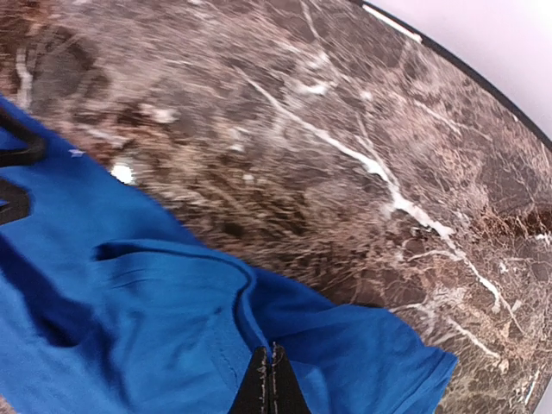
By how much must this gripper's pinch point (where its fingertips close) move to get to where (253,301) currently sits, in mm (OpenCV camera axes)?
(-9, 2, 70)

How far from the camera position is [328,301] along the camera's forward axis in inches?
6.74

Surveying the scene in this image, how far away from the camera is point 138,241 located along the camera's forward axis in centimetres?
15.0

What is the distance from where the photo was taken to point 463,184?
0.193 metres

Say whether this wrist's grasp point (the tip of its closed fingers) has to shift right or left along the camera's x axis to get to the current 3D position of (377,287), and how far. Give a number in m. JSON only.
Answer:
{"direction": "right", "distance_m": 0.071}

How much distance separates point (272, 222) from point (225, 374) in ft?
0.324

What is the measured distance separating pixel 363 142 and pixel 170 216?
0.444 feet

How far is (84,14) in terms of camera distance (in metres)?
0.196

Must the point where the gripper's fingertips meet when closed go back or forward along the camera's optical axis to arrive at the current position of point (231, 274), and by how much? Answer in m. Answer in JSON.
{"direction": "forward", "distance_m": 0.064}

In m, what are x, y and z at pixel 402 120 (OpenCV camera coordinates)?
(0.098, -0.064, 0.196)

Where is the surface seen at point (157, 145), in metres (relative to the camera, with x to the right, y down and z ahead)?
(-0.074, -0.041, 0.185)

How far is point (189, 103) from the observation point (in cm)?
18.9

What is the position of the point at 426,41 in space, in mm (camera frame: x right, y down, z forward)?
(143, -150, 212)

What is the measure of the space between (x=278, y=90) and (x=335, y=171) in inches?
2.68

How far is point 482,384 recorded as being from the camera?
175mm

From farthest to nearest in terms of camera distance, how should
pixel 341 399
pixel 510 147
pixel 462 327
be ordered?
pixel 510 147 > pixel 462 327 > pixel 341 399

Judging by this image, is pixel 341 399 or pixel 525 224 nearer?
pixel 341 399

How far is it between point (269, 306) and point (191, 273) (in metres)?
0.048

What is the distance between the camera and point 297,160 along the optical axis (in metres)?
0.188

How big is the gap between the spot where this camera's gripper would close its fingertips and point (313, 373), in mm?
83

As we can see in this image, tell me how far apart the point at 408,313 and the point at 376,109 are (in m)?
0.146

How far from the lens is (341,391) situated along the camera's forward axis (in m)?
0.156

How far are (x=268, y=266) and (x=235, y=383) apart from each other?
76 mm

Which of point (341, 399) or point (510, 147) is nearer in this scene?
point (341, 399)

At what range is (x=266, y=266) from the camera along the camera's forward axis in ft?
0.588

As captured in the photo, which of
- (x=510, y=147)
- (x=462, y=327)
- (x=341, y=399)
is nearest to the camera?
(x=341, y=399)

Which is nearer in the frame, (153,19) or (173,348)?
(173,348)
